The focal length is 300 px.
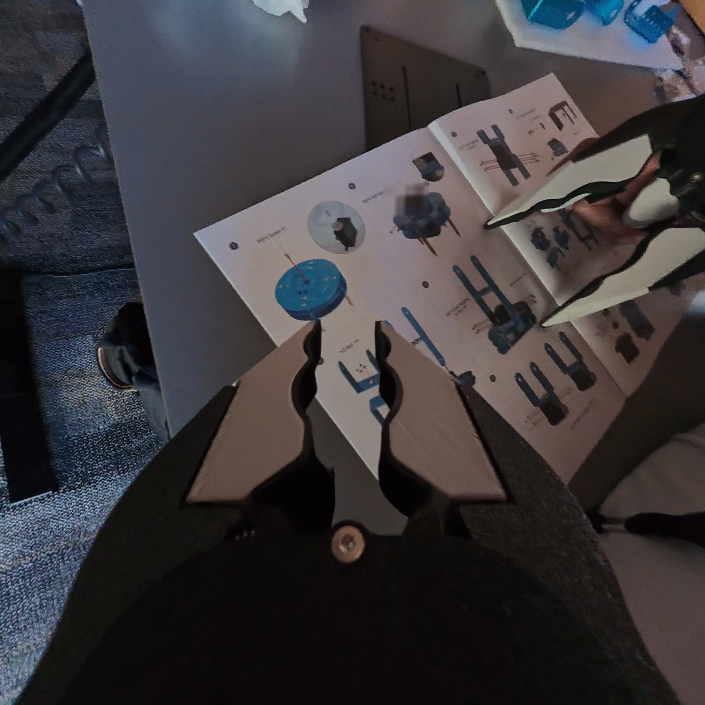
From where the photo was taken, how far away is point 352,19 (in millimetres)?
255

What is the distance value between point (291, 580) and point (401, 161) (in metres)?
0.27

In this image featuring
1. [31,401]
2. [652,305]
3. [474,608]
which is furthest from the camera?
[31,401]

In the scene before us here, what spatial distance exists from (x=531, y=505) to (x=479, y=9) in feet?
1.56

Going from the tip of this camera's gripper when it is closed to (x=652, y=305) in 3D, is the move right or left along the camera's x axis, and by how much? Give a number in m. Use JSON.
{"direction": "right", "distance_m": 0.292}

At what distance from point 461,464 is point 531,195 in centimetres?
23.6

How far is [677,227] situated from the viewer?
191mm

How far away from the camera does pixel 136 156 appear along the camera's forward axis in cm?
17.7

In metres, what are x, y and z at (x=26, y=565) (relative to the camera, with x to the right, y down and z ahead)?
(-0.729, 0.477, 0.662)

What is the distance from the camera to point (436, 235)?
228 mm

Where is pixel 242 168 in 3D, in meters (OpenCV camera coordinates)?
(-0.072, -0.122, 0.195)

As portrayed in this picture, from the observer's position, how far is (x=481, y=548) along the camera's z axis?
51mm

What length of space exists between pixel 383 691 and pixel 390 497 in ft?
0.14

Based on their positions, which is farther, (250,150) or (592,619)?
(250,150)

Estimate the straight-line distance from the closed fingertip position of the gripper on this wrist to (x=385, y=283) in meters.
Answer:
0.07

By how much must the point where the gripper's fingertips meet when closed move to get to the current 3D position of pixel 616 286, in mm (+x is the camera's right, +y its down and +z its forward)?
(185, -32, 54)

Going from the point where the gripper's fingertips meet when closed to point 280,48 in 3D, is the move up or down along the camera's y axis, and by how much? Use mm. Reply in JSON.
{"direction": "up", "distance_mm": 217}

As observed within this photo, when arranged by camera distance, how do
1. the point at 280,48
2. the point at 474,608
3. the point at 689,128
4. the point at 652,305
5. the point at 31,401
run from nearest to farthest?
the point at 474,608, the point at 689,128, the point at 280,48, the point at 652,305, the point at 31,401

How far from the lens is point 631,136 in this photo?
19.5 cm

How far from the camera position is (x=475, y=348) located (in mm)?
217

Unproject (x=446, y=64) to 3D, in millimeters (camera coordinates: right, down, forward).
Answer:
(88, -270, 277)

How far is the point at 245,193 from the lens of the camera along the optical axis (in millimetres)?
192

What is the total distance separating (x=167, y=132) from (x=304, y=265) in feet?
0.39

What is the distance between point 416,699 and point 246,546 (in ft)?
0.10

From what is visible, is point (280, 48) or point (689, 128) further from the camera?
point (280, 48)

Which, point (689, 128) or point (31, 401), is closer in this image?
point (689, 128)

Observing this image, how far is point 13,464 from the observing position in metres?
0.68
